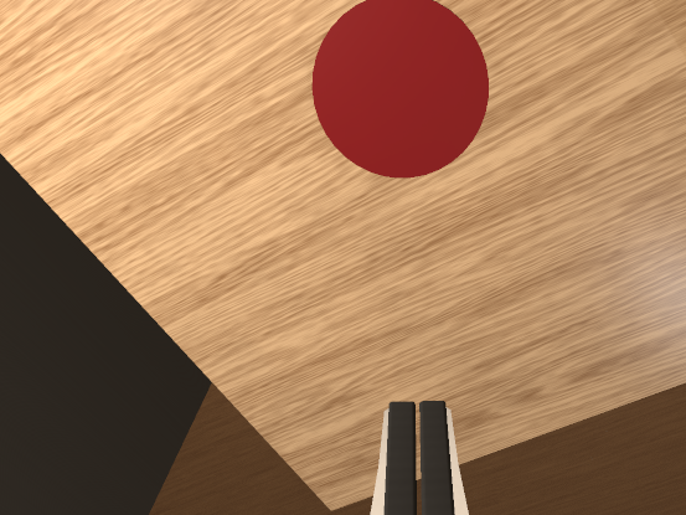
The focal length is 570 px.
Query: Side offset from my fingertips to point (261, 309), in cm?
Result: Left 10.7 centimeters
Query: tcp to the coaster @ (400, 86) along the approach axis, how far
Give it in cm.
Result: Approx. 24.7 centimeters
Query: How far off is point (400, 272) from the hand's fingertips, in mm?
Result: Approx. 273 millimeters
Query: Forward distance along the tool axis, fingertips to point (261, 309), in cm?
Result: Approx. 25.5 centimeters
